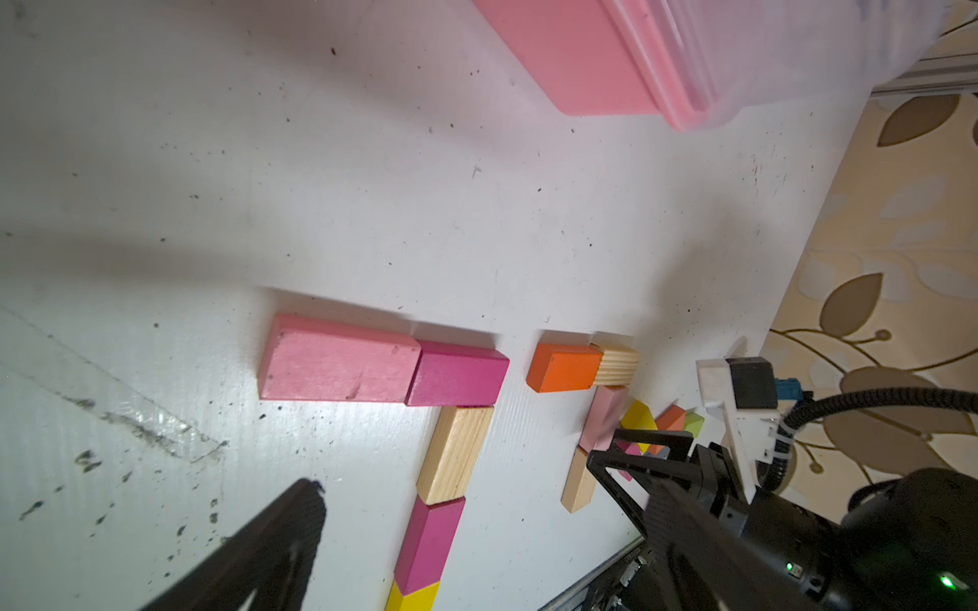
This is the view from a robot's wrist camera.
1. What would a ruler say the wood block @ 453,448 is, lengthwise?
Approx. 60 millimeters
